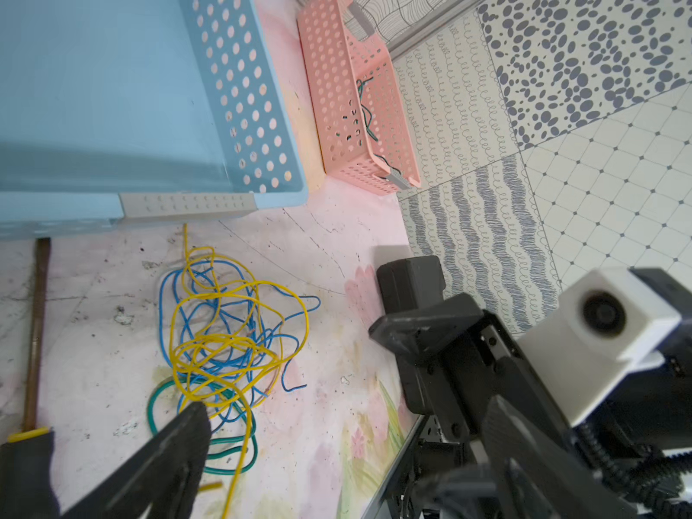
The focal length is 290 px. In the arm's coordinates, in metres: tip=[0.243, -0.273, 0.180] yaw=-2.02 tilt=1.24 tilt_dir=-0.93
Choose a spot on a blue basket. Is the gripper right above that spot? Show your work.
Blue basket: at (91, 116)
Going straight down, the gripper lands at: (129, 424)
Offset right in the picture ≈ -0.087 m
Offset up in the picture ≈ 0.173 m
Picture right, in the arm's axes = (cos(yaw), sin(yaw)) = (cos(-2.02), sin(-2.02)) = (-0.434, -0.901)
Picture up, in the arm's axes = (-sin(yaw), cos(yaw)) = (0.901, -0.434)
Move = offset right · picture right + offset up · picture up = -0.087 · (-0.434, -0.901) + 0.173 · (0.901, -0.434) = (0.194, 0.003) m
Goal = tip + move = (0.243, -0.273) + (0.194, 0.003) = (0.437, -0.270) m
Distance to move = √(0.194² + 0.003²) = 0.194 m
Lined up (within 0.02 m)? 0.194 ≥ 0.02, so no
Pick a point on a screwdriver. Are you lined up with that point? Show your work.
Screwdriver: at (25, 498)
Going straight down, the gripper lands at: (129, 424)
Offset right in the picture ≈ -0.040 m
Offset up in the picture ≈ -0.028 m
Picture right, in the arm's axes = (cos(yaw), sin(yaw)) = (cos(-2.02), sin(-2.02)) = (-0.434, -0.901)
Picture up, in the arm's axes = (-sin(yaw), cos(yaw)) = (0.901, -0.434)
Move = offset right · picture right + offset up · picture up = -0.040 · (-0.434, -0.901) + (-0.028) · (0.901, -0.434) = (-0.008, 0.048) m
Goal = tip + move = (0.243, -0.273) + (-0.008, 0.048) = (0.235, -0.225) m
Distance to move = √((-0.008)² + 0.048²) = 0.049 m
Lined up (within 0.02 m)? 0.049 ≥ 0.02, so no
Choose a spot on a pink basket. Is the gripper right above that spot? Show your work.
Pink basket: at (342, 60)
Going straight down, the gripper lands at: (129, 424)
Offset right in the picture ≈ 0.098 m
Offset up in the picture ≈ 0.432 m
Picture right, in the arm's axes = (cos(yaw), sin(yaw)) = (cos(-2.02), sin(-2.02)) = (-0.434, -0.901)
Picture up, in the arm's axes = (-sin(yaw), cos(yaw)) = (0.901, -0.434)
Move = offset right · picture right + offset up · picture up = 0.098 · (-0.434, -0.901) + 0.432 · (0.901, -0.434) = (0.347, -0.276) m
Goal = tip + move = (0.243, -0.273) + (0.347, -0.276) = (0.590, -0.549) m
Distance to move = √(0.347² + (-0.276)²) = 0.443 m
Lined up (within 0.02 m)? 0.443 ≥ 0.02, so no
